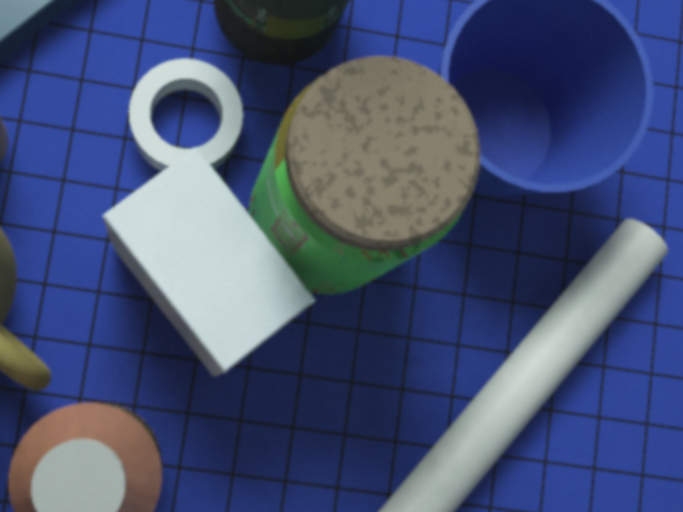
For the cup at x=549, y=86 and the jar at x=366, y=171, how much farther from the camera is the first? Tell me briefly. The cup at x=549, y=86 sits 6.2 in further back.
Depth to point x=387, y=424, please. Tell me briefly. Around 20.4 in.
From where this photo was taken, how far away is the box at x=205, y=263? Tell me briefly. The depth is 16.6 in.
Guess how far point x=621, y=121 is from the lens. Tell me briefly. Depth: 18.9 in.
Estimate how far from the lens point x=599, y=11 is. Tell me briefly. Around 18.6 in.
